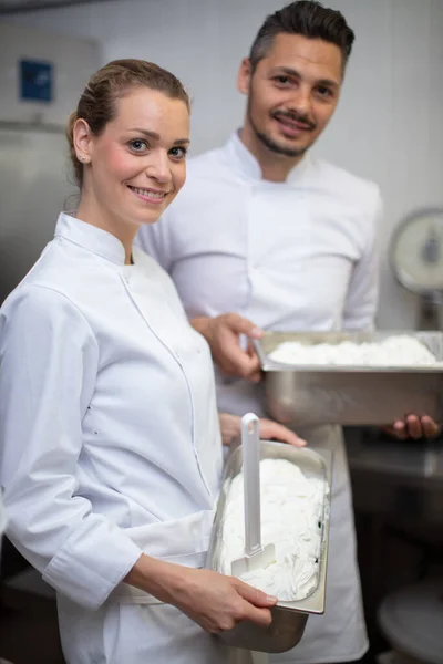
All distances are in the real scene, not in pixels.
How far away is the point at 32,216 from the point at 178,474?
54 cm

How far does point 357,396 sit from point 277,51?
65 cm

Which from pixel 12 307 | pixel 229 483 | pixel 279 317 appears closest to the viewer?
pixel 12 307

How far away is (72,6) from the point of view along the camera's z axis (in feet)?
4.31

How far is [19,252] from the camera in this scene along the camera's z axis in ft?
4.29

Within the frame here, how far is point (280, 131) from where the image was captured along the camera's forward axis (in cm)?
137

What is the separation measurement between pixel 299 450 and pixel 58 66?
81 cm

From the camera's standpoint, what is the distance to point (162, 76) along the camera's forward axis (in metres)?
1.07

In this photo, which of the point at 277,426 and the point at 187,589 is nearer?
the point at 187,589

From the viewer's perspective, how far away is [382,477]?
157 centimetres

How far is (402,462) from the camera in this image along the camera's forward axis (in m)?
1.57

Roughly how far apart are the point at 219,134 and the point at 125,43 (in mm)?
243

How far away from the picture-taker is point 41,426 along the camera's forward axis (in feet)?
3.13

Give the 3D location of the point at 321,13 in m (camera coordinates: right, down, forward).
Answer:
(0.18, -0.59, 1.32)

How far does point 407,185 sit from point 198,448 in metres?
0.72

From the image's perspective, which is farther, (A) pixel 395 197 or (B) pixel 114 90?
(A) pixel 395 197

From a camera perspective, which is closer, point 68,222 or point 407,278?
point 68,222

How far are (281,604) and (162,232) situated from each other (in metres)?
0.75

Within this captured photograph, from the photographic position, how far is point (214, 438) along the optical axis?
124cm

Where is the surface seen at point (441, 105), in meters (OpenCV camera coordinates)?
(0.43, -0.45, 1.42)

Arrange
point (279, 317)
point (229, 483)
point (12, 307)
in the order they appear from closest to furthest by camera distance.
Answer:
1. point (12, 307)
2. point (229, 483)
3. point (279, 317)

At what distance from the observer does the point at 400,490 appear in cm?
158

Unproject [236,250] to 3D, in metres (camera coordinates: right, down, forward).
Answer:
(0.03, -0.16, 1.44)
